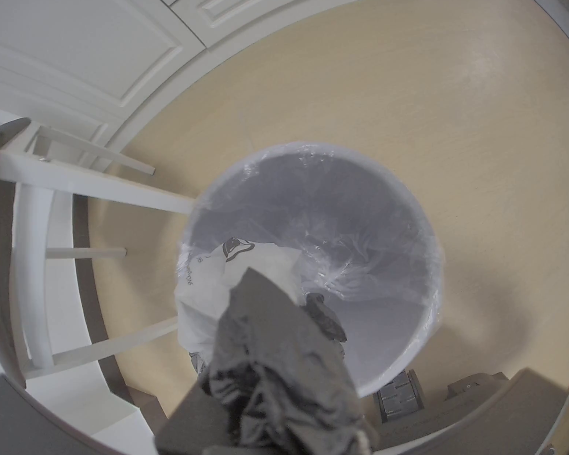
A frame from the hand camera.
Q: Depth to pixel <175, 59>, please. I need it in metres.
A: about 0.402 m
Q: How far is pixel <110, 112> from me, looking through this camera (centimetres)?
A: about 43.5 cm
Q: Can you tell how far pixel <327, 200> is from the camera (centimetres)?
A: about 19.3 cm
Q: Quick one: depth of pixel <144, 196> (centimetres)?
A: about 21.2 cm
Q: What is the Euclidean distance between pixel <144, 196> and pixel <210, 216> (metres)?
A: about 0.123 m
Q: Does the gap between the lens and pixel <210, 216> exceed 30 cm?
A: nope
